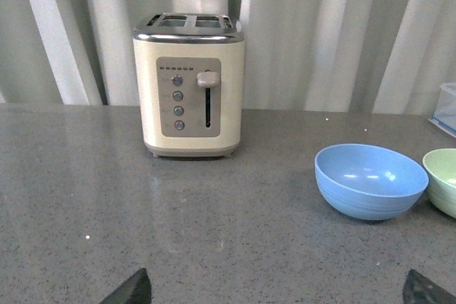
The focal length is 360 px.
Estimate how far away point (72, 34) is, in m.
0.672
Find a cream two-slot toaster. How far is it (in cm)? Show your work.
Location: (187, 54)
Endpoints: (138, 85), (242, 85)
Size in the image = 242 − 138 = 104 px
Real size ≈ 14.1 cm
Distance from the camera = focal length × real size ÷ size in the image = 360 × 14.1 ÷ 104 = 48.8 cm
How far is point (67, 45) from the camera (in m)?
0.676
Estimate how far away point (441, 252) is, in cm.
39.9
